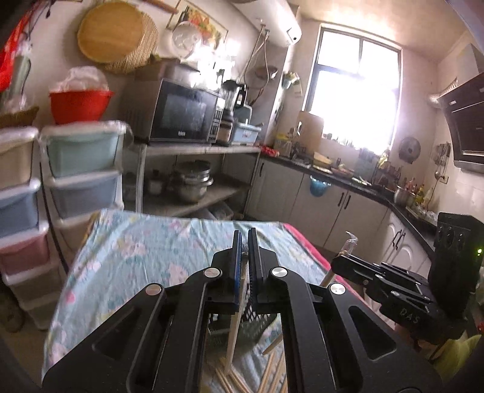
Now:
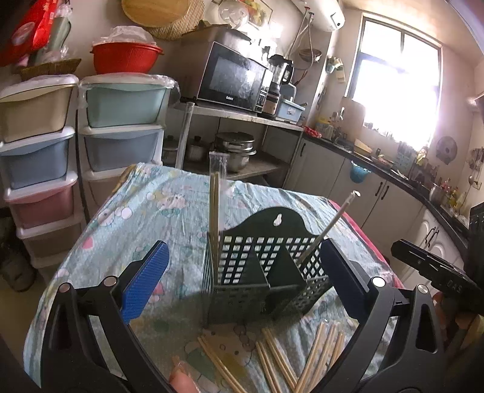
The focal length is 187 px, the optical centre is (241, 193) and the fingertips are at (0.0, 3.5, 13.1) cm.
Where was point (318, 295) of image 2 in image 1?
[266, 324]
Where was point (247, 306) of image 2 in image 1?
[205, 340]
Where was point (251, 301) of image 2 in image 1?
[207, 336]
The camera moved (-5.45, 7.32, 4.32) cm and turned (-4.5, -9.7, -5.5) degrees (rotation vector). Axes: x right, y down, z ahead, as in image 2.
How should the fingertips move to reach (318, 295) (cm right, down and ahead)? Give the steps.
In image 1: (266, 324)
Lens distortion: too large to triangulate
Depth ≈ 23.1 cm
Right of the camera ≈ 11.5 cm
Down from the camera ≈ 15.3 cm
From the fingertips = (right, down, depth) − fingertips = (11.5, 15.3, 23.1) − (0.0, 3.5, 13.1) = (11.5, 11.8, 10.0) cm
Between the fingers? no
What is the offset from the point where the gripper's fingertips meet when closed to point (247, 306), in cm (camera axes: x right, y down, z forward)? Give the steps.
In image 1: (205, 340)
Lens distortion: too large to triangulate
Depth ≈ 19.8 cm
Right of the camera ≈ 0.8 cm
Down from the camera ≈ 13.9 cm
From the fingertips = (right, down, depth) − fingertips = (0.8, 13.9, 19.8) − (0.0, 3.5, 13.1) = (0.8, 10.4, 6.7) cm
Between the fingers? no
